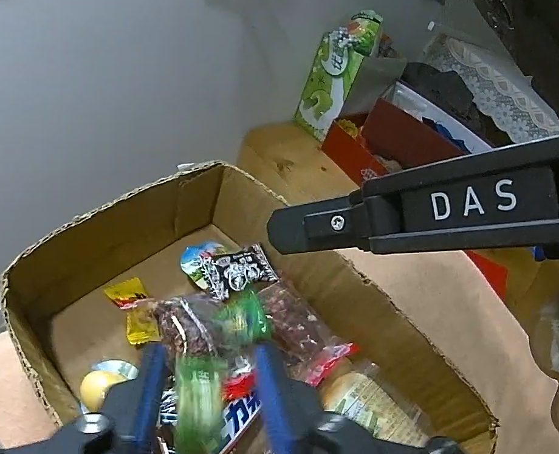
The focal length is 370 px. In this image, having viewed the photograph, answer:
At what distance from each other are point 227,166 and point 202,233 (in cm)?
5.8

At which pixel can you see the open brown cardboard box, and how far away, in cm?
[19,290], 16.0 cm

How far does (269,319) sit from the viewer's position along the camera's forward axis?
207mm

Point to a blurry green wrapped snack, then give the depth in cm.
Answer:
[198, 400], 10.4 cm

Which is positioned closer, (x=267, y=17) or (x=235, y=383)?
(x=235, y=383)

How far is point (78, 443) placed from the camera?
59 mm

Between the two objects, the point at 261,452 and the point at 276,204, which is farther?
the point at 276,204

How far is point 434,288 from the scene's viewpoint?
31.9cm

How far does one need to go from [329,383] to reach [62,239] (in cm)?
16.9

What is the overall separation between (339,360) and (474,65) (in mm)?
1103

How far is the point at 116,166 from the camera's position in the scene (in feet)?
2.112

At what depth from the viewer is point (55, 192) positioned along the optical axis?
22.92 inches

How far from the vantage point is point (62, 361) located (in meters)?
0.178

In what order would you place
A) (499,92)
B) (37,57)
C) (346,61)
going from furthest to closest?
(499,92) > (346,61) > (37,57)

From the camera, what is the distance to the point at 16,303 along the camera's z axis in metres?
0.157

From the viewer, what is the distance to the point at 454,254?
1.166ft

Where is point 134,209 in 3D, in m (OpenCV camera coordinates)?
(-0.085, -0.011, 0.209)

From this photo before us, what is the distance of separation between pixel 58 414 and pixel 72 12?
19.31 inches

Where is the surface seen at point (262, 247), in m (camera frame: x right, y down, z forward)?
(-0.011, 0.014, 0.258)
